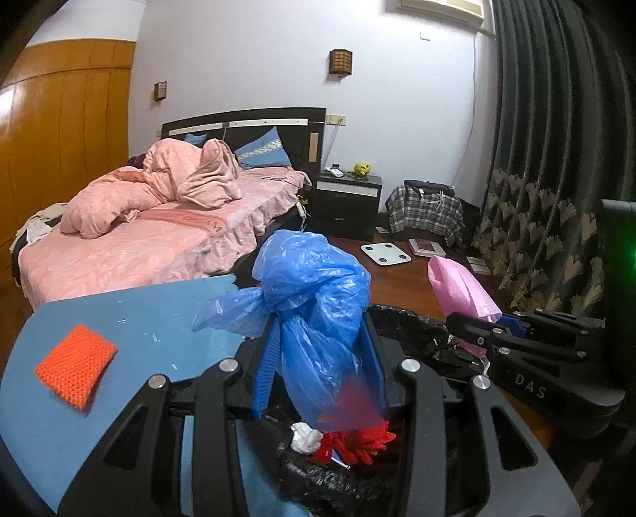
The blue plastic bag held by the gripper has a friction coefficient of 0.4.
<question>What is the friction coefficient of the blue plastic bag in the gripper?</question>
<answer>The blue plastic bag's friction coefficient is 0.4.</answer>
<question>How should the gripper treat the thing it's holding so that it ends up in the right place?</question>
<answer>Keep a firm hold on the thin plastic until it is well inside the opening, then open the jaws fully so it doesn't cling to them.</answer>
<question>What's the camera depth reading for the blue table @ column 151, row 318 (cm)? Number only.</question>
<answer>34.8</answer>
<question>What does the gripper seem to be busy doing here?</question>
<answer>It seems to be putting rubbish into a bin.</answer>
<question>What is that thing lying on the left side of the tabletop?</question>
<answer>It is an orange, textured piece of material that looks like a sponge or folded cloth.</answer>
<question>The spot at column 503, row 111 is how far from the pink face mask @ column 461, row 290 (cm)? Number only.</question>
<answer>196.2</answer>
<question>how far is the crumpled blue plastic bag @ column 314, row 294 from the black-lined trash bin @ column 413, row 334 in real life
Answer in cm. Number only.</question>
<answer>35.2</answer>
